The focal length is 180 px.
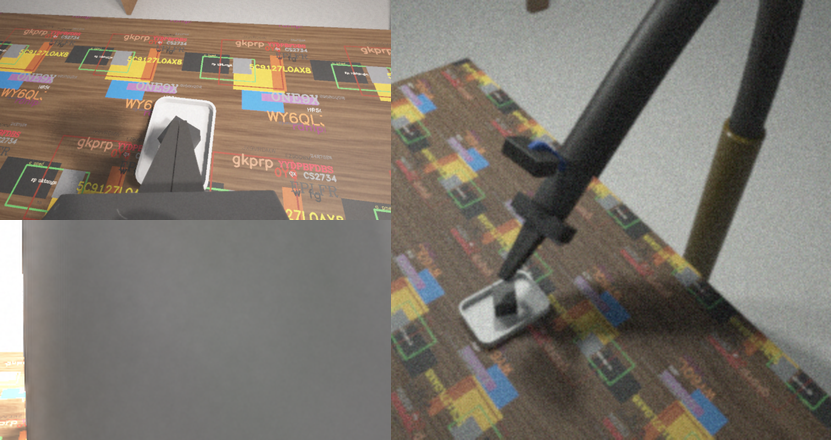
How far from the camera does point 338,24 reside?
1.322m

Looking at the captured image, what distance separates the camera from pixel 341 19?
1346mm

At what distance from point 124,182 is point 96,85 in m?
0.158

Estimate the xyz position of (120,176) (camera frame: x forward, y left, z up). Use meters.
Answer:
(0.219, 0.089, -0.080)

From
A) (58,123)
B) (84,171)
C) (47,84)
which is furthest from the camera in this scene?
(47,84)

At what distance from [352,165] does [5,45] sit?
57.4 centimetres

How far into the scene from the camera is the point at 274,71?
0.941 ft

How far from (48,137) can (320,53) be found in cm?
42.4

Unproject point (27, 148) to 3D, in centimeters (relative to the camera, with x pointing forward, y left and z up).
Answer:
(24.0, 22.0, -5.0)

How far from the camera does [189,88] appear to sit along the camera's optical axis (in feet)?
0.910

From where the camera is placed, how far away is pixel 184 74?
290 mm

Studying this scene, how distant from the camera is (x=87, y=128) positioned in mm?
252

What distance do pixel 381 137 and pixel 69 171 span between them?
1.274ft

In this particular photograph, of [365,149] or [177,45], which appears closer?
[365,149]

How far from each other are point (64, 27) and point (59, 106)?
18.5cm

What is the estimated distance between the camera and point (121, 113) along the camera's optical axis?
0.260 metres

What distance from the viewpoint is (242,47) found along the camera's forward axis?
314 millimetres

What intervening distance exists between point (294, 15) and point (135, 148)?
62.82 inches

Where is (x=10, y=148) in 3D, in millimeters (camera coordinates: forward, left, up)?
(241, 243, -50)

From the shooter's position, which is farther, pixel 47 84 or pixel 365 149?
pixel 47 84

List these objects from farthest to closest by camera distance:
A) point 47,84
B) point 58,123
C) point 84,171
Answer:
1. point 47,84
2. point 58,123
3. point 84,171

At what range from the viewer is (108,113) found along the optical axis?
0.857ft
